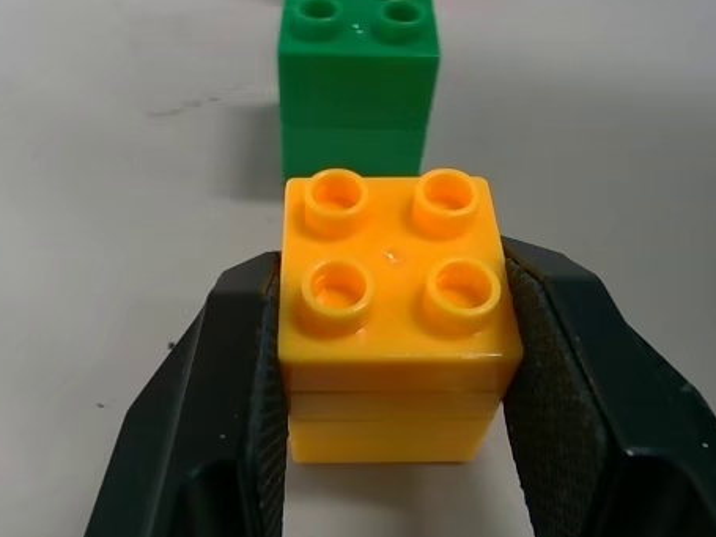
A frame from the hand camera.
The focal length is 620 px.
The spot at pixel 104,7 is at a depth of 7.5 inches.
In this image, the depth of the spot at pixel 158,235 is roughly 5.4 inches.
Measured from the camera, the farther of the green cube at 359,43 and the orange-yellow cube at 394,314 is the green cube.
The image puts the spot at pixel 156,156 at a depth of 6.0 inches.
The Euclidean distance from the green cube at 359,43 to the spot at pixel 137,133 measures 2.8 inches.
Given the spot at pixel 137,133 and the spot at pixel 353,10, the farther one from the lens is the spot at pixel 137,133.
Of the two, the spot at pixel 376,337 and the spot at pixel 195,243, the one nearest the camera is the spot at pixel 376,337.
